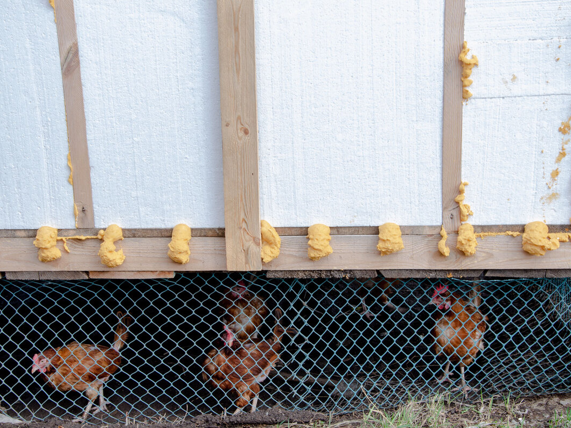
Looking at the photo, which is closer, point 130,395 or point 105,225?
point 105,225

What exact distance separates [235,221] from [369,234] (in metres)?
0.72

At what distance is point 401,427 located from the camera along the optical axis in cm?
212

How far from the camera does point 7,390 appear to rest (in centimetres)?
287

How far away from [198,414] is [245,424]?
388mm

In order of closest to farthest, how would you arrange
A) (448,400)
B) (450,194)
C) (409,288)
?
(450,194) → (448,400) → (409,288)

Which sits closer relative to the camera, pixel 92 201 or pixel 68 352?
pixel 92 201

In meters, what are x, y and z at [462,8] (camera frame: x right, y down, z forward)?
(0.86, -0.99, 1.87)

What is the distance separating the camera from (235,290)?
2794 mm

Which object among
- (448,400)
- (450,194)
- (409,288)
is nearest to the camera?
(450,194)

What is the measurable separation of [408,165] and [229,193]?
0.94 meters

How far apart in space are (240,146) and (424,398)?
1933 millimetres

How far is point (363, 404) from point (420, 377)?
676 millimetres

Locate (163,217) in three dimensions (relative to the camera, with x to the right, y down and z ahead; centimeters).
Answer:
(-67, 2, 213)

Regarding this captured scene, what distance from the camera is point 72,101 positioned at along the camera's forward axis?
203 centimetres

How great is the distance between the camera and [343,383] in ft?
8.80

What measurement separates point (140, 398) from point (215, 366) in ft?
2.11

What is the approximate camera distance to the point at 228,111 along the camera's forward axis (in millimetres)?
1946

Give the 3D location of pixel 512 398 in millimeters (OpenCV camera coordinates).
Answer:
(1419, 1157, 2412)

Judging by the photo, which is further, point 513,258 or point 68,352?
point 68,352

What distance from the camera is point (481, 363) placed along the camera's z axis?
2.91 m

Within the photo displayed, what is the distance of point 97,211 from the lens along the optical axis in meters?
2.14

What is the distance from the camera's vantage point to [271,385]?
2802mm
